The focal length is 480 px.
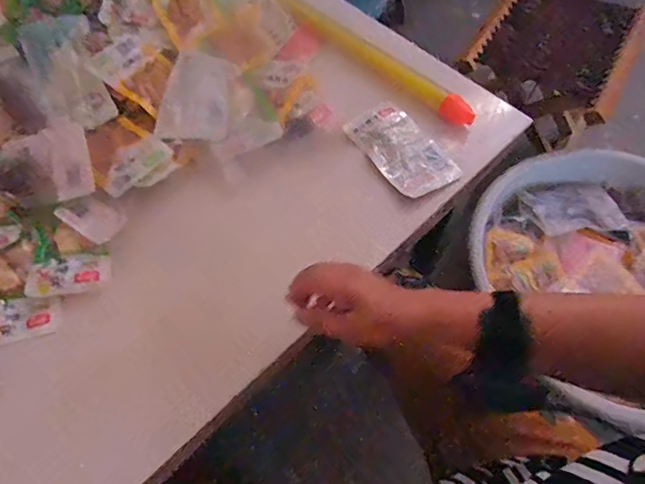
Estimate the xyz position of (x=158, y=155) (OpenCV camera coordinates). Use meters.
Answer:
(-0.182, -0.097, 0.536)

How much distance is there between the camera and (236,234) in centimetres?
51.4

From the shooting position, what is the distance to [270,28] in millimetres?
640

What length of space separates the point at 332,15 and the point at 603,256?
617mm

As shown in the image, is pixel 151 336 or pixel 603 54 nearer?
pixel 151 336

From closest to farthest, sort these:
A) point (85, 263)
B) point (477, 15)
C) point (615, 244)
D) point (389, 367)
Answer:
point (389, 367) < point (85, 263) < point (615, 244) < point (477, 15)

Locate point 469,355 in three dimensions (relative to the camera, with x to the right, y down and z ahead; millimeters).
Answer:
(115, 88, 372)

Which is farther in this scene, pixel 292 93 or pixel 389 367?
pixel 292 93

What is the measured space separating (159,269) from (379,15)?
1077mm

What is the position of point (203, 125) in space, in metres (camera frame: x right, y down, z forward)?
(-0.138, -0.137, 0.561)

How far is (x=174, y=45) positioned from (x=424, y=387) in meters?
0.52

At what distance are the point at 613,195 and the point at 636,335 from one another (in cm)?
67.0

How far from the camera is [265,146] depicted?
1.817ft

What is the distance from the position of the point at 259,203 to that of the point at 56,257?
8.29 inches

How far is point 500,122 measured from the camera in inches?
23.03

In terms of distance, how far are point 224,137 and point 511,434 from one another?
416 mm

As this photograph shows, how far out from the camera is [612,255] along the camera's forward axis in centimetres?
84.1

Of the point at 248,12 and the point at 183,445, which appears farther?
the point at 248,12

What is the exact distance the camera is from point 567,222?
0.89 m

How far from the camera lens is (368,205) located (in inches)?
21.20

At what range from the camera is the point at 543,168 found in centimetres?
91.0

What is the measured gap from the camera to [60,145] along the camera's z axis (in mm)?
535

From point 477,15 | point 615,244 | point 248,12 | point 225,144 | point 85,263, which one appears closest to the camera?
point 85,263
